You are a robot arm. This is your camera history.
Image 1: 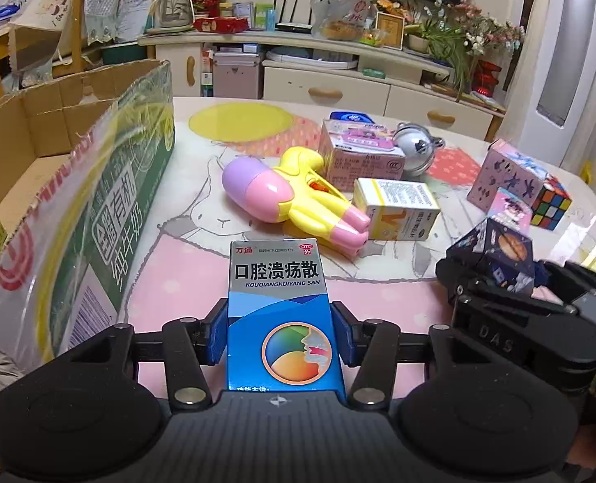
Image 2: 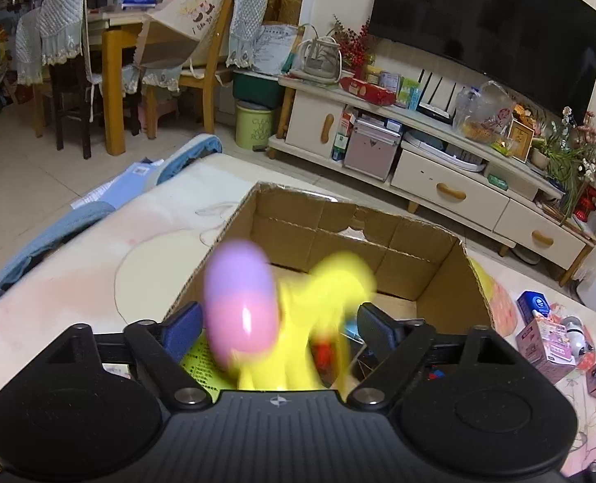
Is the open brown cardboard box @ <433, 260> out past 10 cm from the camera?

Yes

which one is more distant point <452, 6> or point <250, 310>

point <452, 6>

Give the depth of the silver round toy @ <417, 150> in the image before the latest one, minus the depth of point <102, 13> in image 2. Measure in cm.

-52.4

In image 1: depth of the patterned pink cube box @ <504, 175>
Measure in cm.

24.3

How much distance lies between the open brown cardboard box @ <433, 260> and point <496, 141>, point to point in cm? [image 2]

105.5

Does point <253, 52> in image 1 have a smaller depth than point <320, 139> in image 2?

Yes

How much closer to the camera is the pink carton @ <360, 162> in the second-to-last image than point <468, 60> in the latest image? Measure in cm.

71.7

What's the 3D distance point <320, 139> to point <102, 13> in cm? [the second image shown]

109.2

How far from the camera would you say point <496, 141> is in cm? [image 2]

98.4

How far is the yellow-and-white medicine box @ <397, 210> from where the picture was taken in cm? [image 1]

21.4

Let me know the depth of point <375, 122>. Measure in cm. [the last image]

109.3

